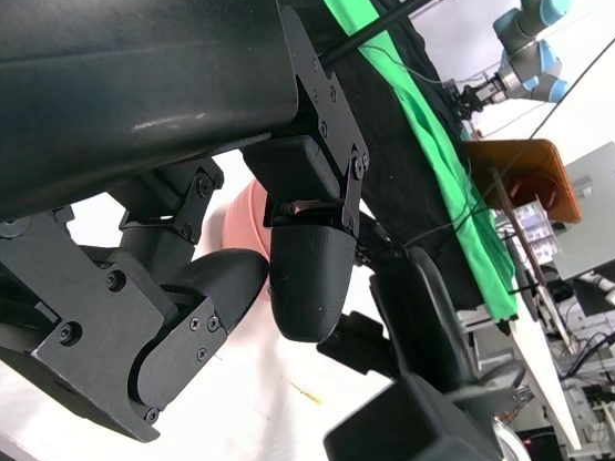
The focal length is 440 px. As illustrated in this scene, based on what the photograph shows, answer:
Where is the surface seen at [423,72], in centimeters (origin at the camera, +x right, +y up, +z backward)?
(30.9, 42.0, -116.7)

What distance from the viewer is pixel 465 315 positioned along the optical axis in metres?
1.131

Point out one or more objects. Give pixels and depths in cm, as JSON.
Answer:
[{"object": "pink bowl", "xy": [243, 217], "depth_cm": 32.2}]

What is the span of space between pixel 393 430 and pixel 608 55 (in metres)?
2.288

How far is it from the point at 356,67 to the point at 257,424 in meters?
0.731

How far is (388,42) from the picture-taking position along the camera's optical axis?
95.5 cm

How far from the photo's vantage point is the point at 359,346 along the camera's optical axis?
0.931 ft

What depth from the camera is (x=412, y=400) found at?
15.4 centimetres

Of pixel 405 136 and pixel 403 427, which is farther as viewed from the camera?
pixel 405 136

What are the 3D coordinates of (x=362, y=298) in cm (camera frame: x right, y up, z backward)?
(7.2, -8.9, -57.2)

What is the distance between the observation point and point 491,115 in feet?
6.063

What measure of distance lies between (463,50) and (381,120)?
1.241 meters

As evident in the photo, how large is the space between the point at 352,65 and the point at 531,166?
558mm

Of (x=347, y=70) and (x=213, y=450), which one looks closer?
(x=213, y=450)

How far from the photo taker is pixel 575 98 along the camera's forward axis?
1990 mm

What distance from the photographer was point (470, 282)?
107.0 centimetres

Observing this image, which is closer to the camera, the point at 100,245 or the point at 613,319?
the point at 100,245

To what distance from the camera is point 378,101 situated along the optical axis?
88.4cm
